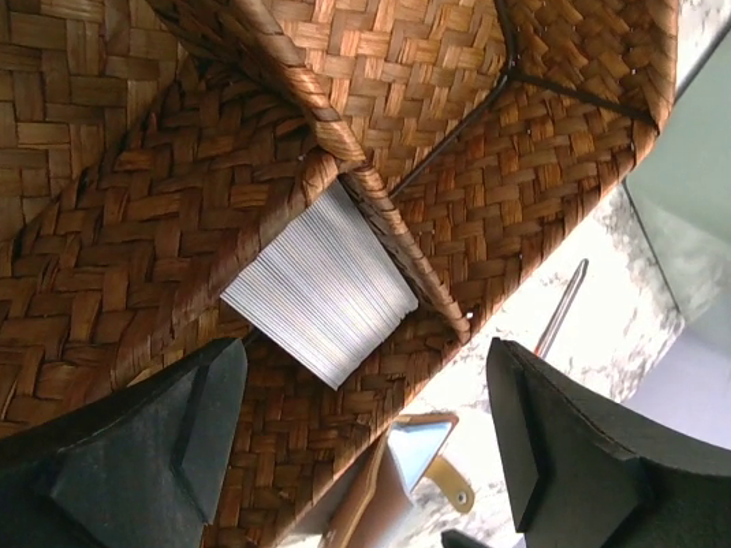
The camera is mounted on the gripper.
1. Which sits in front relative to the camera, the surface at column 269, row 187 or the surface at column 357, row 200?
surface at column 269, row 187
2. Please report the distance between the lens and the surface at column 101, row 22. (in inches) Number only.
5.5
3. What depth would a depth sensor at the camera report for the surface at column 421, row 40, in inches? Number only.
7.9
